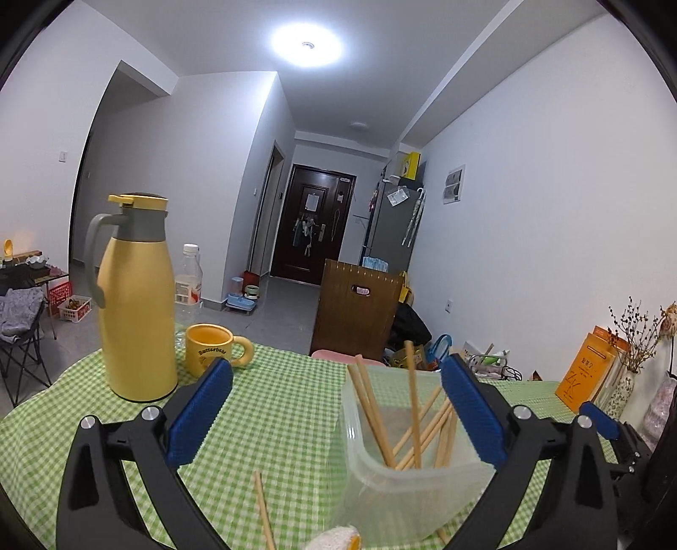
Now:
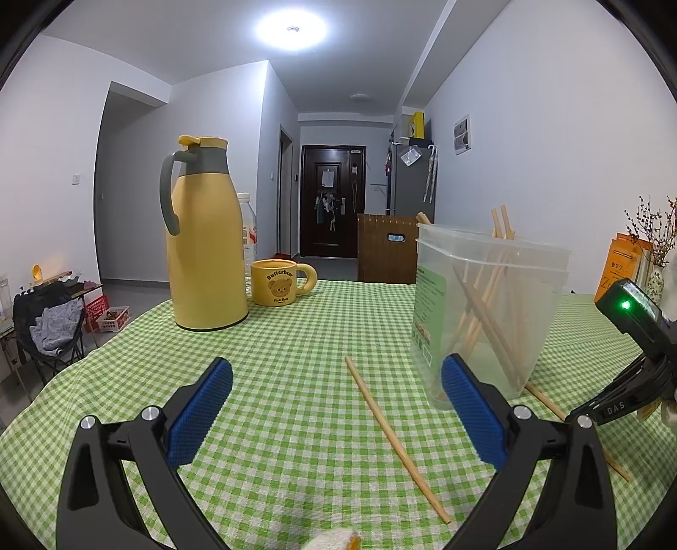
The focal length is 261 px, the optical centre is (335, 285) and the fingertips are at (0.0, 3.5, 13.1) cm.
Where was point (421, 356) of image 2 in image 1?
[334, 480]
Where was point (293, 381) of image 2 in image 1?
[200, 489]
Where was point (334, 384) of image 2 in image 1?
[237, 501]
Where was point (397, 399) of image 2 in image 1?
[294, 529]
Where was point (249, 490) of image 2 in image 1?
out of view
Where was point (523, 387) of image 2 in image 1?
[432, 532]
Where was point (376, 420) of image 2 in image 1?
[267, 547]
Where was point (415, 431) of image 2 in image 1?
out of view
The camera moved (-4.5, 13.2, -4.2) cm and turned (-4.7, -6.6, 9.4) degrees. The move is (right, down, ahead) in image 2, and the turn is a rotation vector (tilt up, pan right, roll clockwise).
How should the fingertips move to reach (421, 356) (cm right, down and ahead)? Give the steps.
Same point in image 1: (334, 480)
Lens distortion: too large to triangulate
Depth ≈ 28.2 cm
Right of the camera ≈ 9.9 cm
Down from the camera ≈ 8.1 cm
Offset = (right, down, depth) − fingertips = (9.9, 8.1, 28.2) − (0.0, 3.5, 13.1) = (9.9, 4.6, 15.1) cm
Between the fingers? no
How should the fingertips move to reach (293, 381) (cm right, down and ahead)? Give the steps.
Same point in image 1: (200, 489)
Lens distortion: too large to triangulate
Depth ≈ 28.0 cm
Right of the camera ≈ -4.8 cm
Down from the camera ≈ 10.9 cm
Offset = (right, down, depth) − fingertips = (-4.8, 10.9, 28.0) − (0.0, 3.5, 13.1) = (-4.8, 7.4, 14.9) cm
Between the fingers? no
